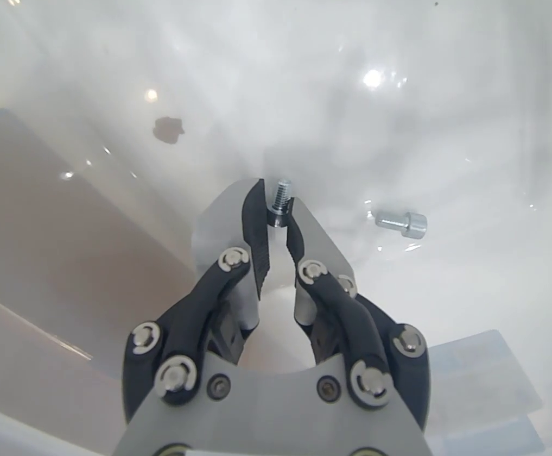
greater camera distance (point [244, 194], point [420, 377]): Point [244, 194]
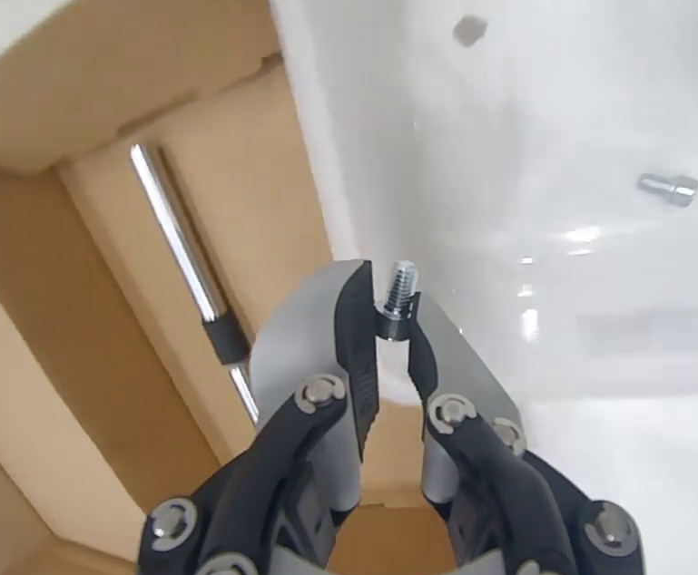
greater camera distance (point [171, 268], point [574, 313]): Point [171, 268]
